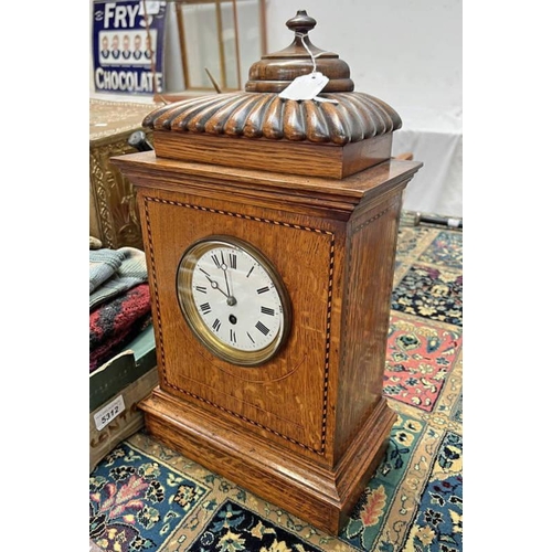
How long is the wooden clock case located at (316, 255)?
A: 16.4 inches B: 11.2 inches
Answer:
A
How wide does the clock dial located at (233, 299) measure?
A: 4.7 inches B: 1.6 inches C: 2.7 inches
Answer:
A
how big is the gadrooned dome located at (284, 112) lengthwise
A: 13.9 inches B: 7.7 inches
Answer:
B
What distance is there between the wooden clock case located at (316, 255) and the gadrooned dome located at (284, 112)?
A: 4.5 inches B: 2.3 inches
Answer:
A
